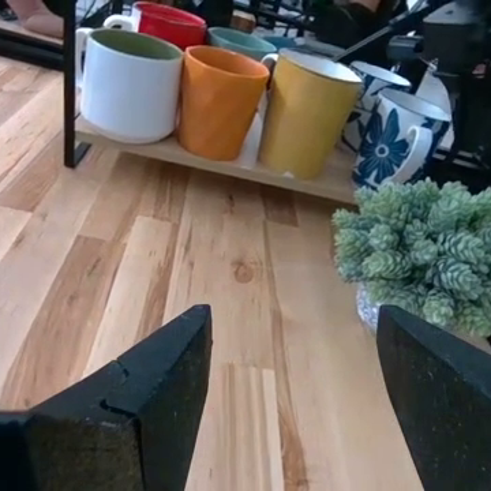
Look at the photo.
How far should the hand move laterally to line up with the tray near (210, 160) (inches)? 2.6 in left
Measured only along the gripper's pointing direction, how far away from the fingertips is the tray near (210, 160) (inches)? 15.6 in
